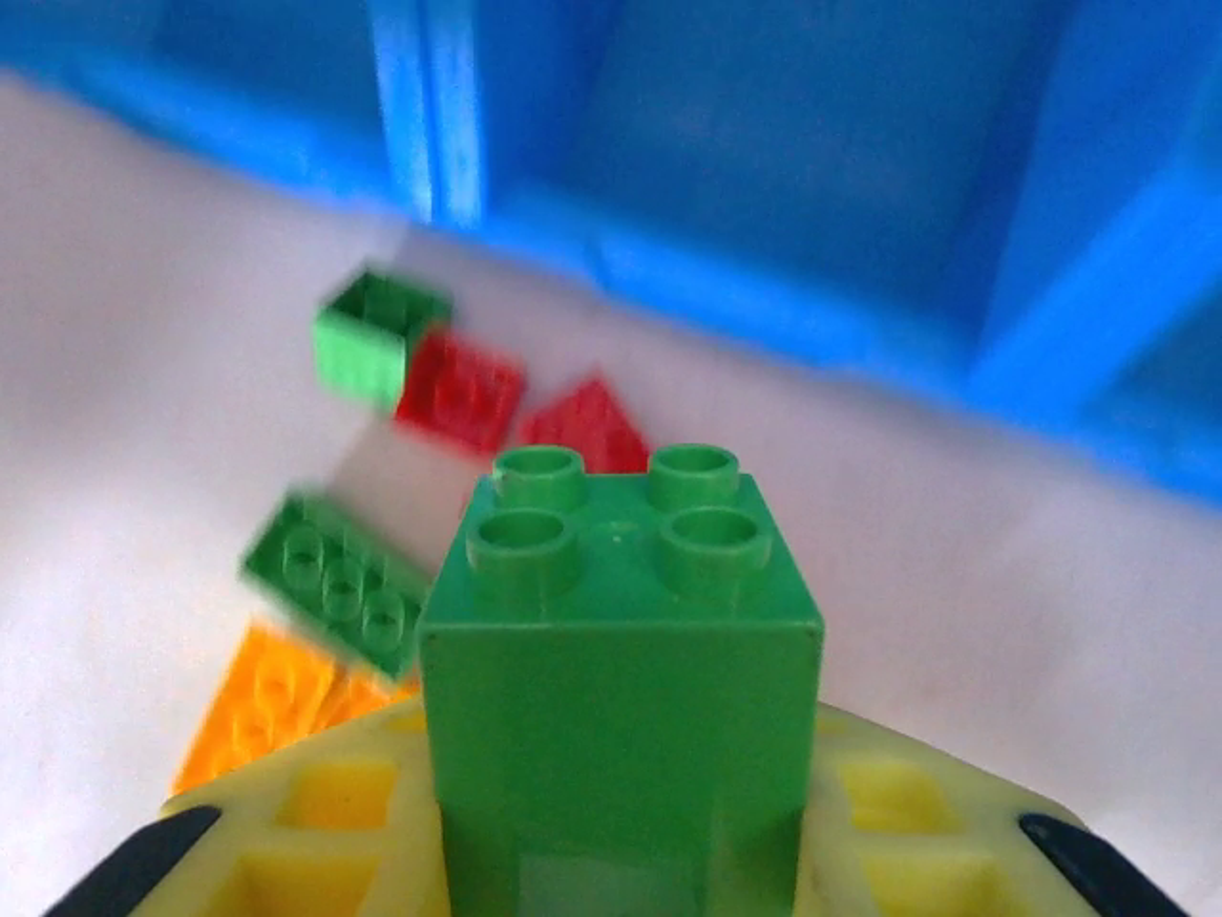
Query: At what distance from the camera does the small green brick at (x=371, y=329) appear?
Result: From the lens, the small green brick at (x=371, y=329) is about 23.0 cm away.
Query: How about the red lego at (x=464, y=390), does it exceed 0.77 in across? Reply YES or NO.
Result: YES
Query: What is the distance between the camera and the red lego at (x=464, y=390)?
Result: From the lens, the red lego at (x=464, y=390) is about 23.1 cm away.
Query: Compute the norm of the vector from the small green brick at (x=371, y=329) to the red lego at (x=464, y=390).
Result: In the real scene, the small green brick at (x=371, y=329) and the red lego at (x=464, y=390) are separated by 3.4 cm, point to point.
